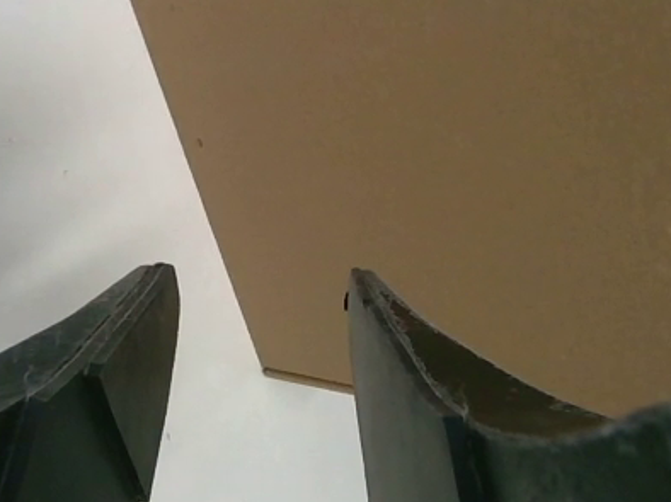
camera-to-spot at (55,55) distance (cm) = 21.7
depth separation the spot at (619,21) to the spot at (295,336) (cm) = 12.8
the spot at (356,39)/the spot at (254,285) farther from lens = spot at (254,285)
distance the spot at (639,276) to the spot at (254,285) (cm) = 15.0
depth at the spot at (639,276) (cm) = 19.1
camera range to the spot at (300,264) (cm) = 26.3
